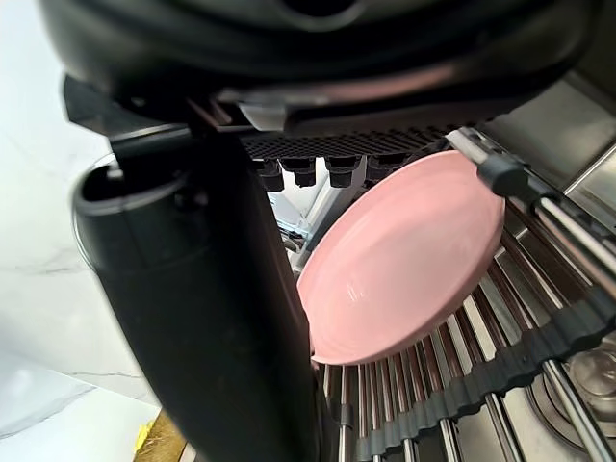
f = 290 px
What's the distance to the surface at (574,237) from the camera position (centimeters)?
The camera is 10.5 cm from the surface at (574,237).
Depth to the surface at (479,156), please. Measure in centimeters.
It's 13.5 cm away.
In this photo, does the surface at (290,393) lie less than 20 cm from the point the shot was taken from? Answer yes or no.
Yes.
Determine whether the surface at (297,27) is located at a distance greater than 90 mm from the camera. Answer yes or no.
No.
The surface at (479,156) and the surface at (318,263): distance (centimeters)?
It comes to 19.0 cm.
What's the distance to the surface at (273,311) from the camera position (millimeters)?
About 61 mm.
